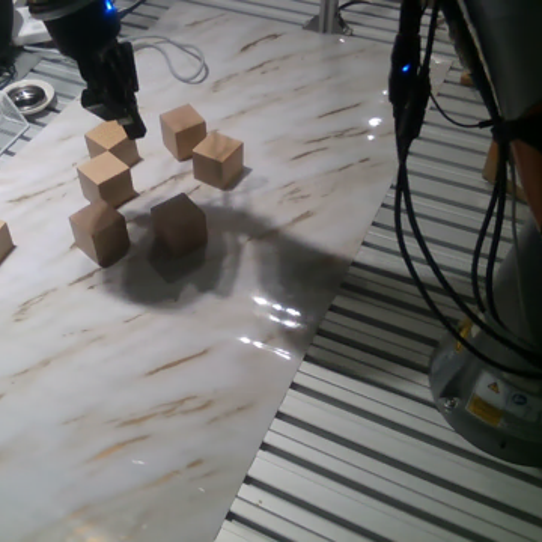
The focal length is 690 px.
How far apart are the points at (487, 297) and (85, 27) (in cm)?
50.0
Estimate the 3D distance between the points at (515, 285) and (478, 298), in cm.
4.9
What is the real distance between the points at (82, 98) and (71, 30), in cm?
7.0
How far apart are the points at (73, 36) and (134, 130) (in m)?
0.138
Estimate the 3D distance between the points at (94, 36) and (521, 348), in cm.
53.9
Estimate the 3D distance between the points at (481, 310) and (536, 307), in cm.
6.2
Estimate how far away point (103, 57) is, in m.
0.765
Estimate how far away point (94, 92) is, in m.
0.752
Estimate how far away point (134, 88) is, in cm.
83.1
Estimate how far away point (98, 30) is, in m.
0.729
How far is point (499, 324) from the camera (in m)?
0.695
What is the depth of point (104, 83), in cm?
76.8
